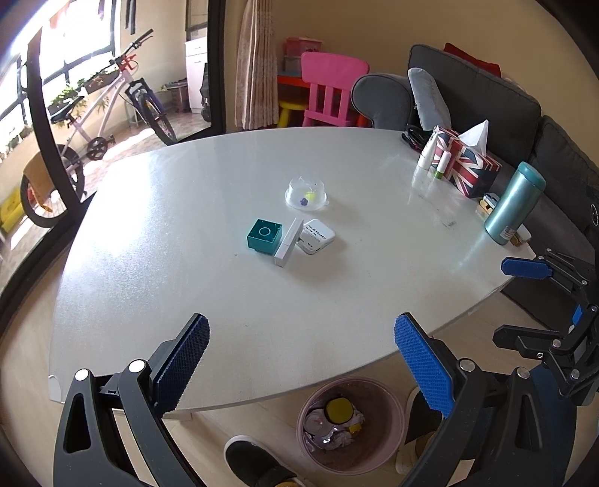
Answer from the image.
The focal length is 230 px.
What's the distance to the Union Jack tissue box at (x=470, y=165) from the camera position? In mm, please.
372 mm
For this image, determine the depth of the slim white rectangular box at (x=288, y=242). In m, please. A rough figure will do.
0.25 m
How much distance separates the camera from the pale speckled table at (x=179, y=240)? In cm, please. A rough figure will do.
27 cm
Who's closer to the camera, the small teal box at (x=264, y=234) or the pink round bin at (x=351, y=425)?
the small teal box
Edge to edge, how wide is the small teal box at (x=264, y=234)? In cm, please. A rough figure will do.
4 cm
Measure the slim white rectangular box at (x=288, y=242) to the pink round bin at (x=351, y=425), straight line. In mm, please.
528 mm
